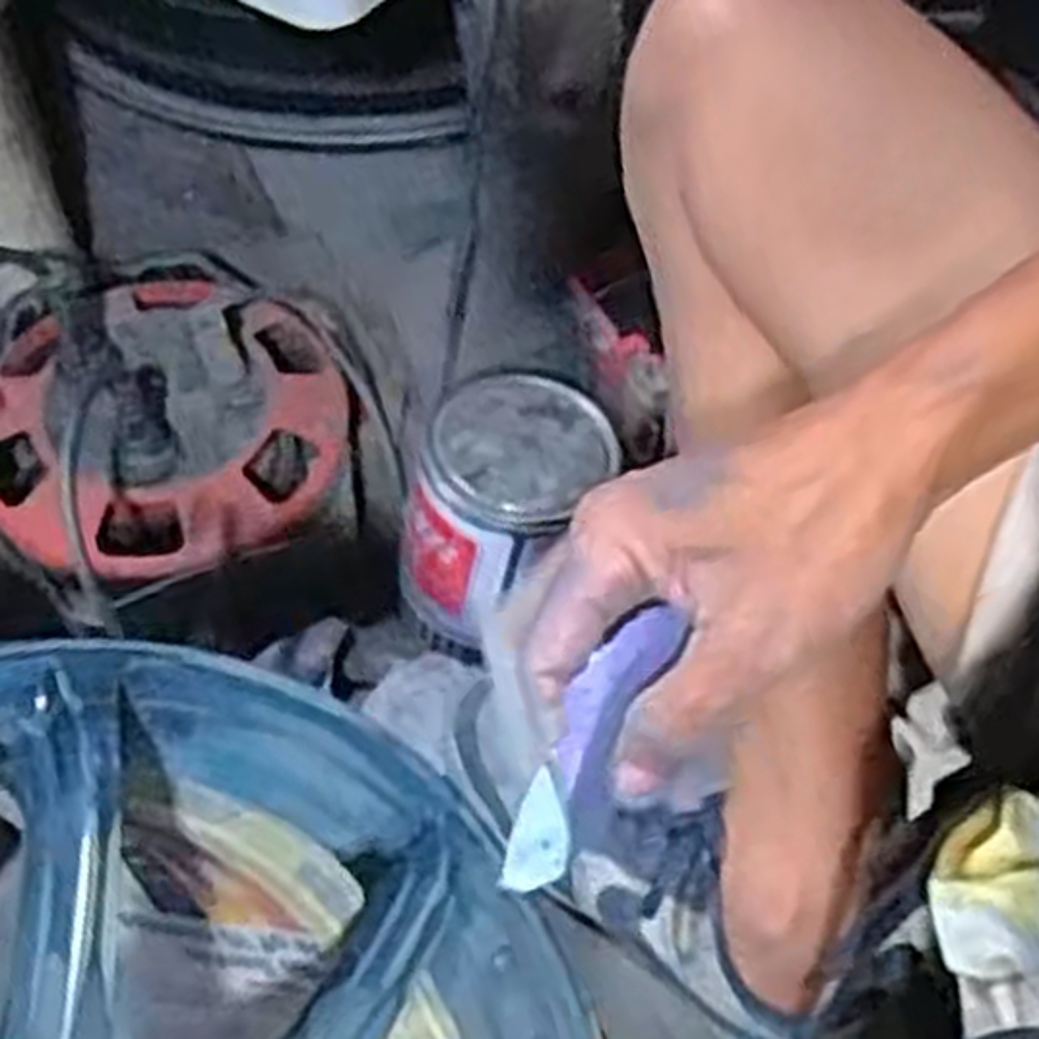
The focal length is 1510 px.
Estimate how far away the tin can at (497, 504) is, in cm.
79.4
